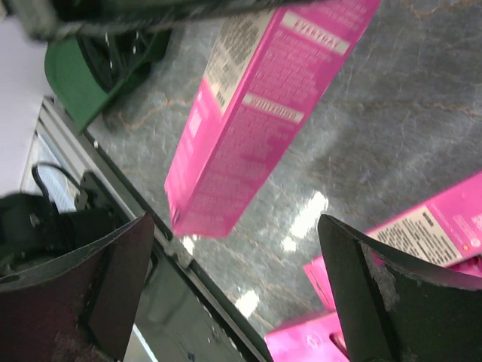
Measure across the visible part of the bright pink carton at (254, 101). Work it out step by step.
True size: about 5.1 cm
Opposite edges: (206, 70), (298, 130)
Size in pixels = sqrt((298 - 206)^2 + (130 - 70)^2) = 110 px
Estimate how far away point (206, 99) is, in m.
0.14
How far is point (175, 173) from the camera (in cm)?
16.1
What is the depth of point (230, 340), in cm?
30.1
